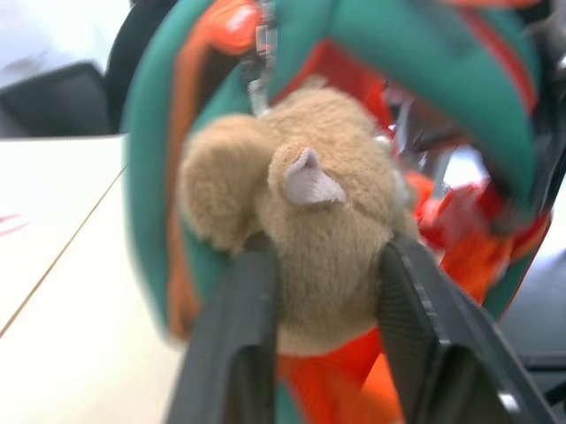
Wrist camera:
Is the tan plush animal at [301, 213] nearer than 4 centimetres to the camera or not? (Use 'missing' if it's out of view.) no
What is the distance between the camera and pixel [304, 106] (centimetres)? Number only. 9.8
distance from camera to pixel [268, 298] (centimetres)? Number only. 6.5
